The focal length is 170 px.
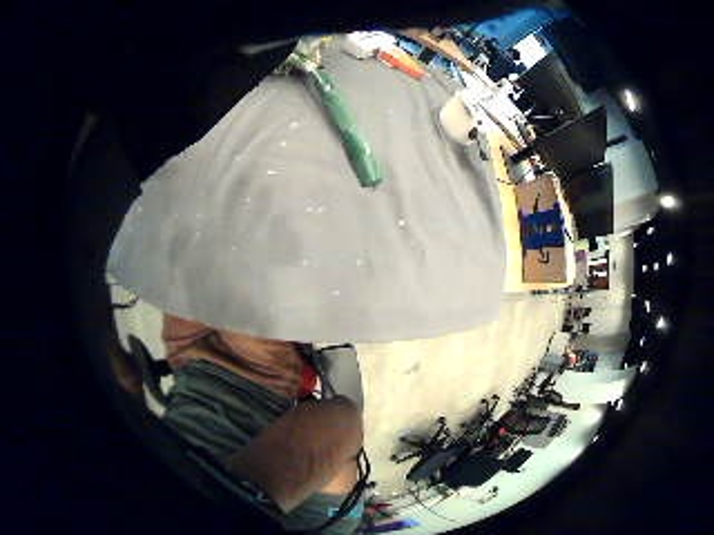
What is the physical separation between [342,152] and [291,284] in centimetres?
18.3

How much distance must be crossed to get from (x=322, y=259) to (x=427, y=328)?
172 millimetres

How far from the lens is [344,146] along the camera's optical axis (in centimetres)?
22.3

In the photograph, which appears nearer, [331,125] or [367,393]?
[331,125]

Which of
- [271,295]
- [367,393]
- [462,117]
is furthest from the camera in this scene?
[367,393]

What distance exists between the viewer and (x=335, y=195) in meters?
0.208

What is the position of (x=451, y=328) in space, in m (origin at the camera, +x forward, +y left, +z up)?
(0.230, -0.141, -0.132)

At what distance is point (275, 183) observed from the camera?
0.191 m

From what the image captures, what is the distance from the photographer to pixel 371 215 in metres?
0.217

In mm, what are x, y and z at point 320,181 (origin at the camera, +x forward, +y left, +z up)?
(205, 50, 78)

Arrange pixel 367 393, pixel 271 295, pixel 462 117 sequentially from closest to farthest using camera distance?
pixel 271 295 < pixel 462 117 < pixel 367 393

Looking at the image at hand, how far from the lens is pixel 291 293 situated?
0.175 meters

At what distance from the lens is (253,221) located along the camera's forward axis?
178mm

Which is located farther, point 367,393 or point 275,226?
point 367,393

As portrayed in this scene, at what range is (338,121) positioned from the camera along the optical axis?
21.8 centimetres

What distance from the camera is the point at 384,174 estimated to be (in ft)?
0.765

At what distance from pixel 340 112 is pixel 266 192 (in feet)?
0.517

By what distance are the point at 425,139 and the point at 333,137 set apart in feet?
0.577

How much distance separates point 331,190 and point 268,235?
0.301 feet

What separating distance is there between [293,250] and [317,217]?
48mm

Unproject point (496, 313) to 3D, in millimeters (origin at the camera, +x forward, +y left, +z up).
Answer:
(272, -272, -140)

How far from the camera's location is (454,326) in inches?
9.13
